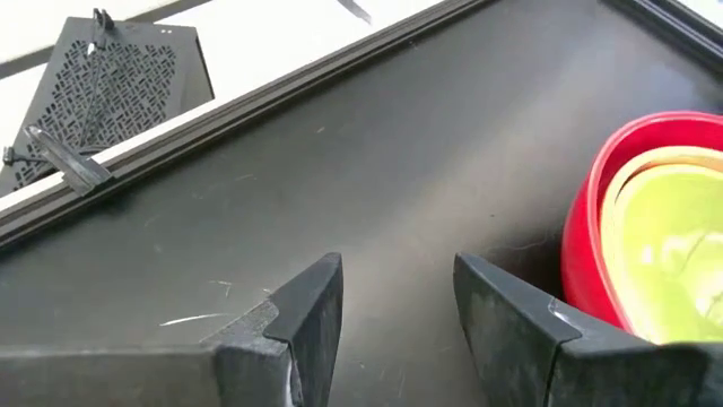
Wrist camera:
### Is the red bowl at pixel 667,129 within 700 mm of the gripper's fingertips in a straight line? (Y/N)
Y.

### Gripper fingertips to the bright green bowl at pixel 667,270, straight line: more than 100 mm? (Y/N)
Y.

